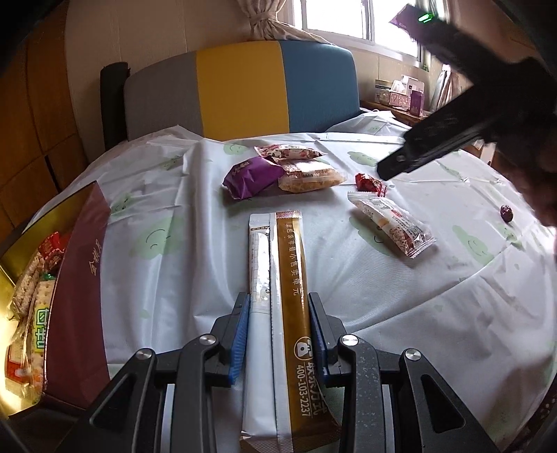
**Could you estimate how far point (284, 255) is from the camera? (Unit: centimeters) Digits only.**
13.7

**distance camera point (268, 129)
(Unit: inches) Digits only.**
32.4

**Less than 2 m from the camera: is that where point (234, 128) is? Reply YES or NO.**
YES

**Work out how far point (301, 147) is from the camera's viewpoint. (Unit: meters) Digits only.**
0.233

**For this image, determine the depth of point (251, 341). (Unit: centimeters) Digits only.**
9.9

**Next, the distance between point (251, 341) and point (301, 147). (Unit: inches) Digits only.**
8.4

